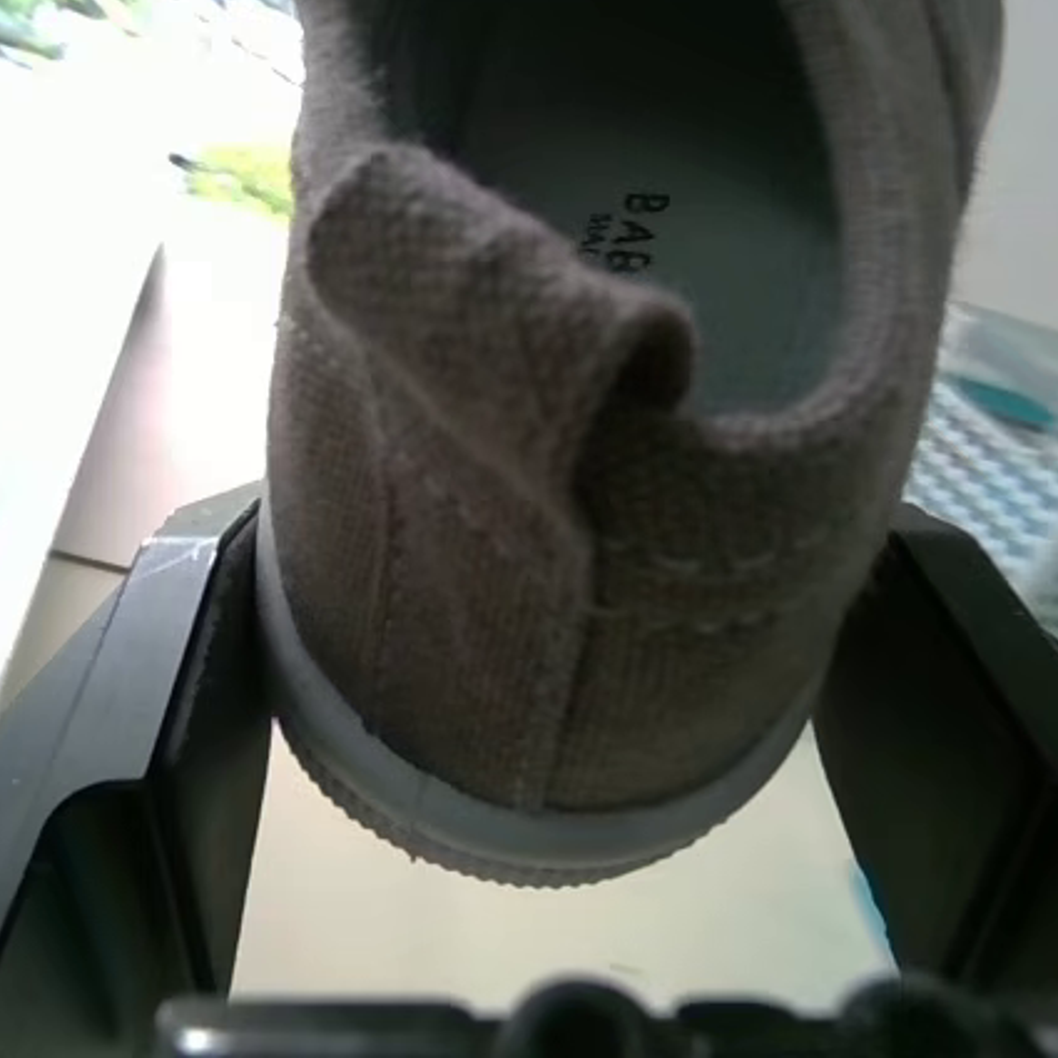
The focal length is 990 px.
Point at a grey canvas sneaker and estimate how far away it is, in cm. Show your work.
Pixel: (486, 583)
Edge pixels: (276, 363), (928, 378)
Size in pixels = sqrt((928 - 276)^2 + (378 - 363)^2) = 652 px
Physical size ≈ 4.1 cm
Distance from the camera = focal length * physical size / size in pixels = 990 * 4.1 / 652 = 6.2 cm
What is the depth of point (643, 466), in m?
0.053
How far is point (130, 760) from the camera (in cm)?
6.1
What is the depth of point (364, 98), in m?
0.061
